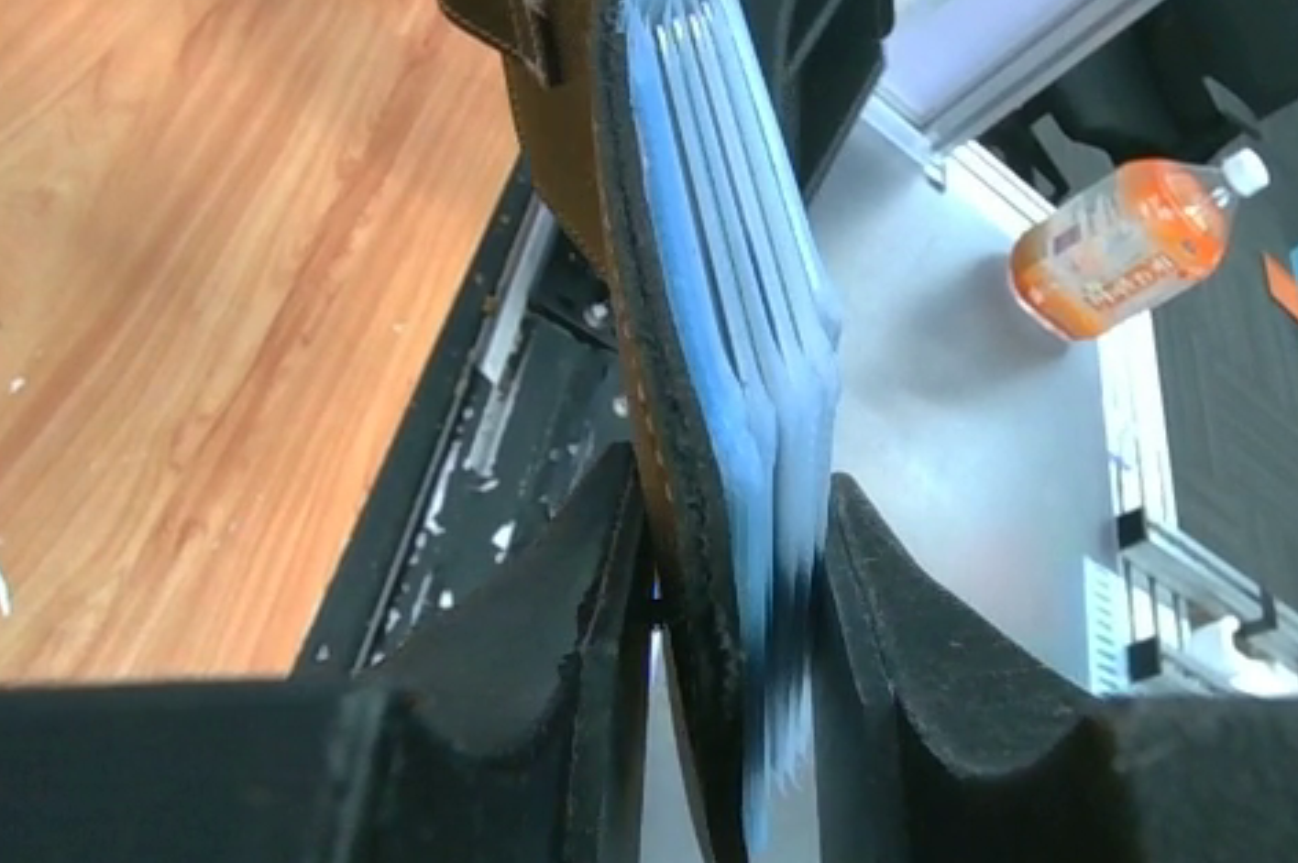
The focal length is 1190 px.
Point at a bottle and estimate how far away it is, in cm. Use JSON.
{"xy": [1120, 251], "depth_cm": 90.2}
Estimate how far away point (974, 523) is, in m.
0.786
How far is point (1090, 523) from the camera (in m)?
0.883
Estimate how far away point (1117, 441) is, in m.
0.968
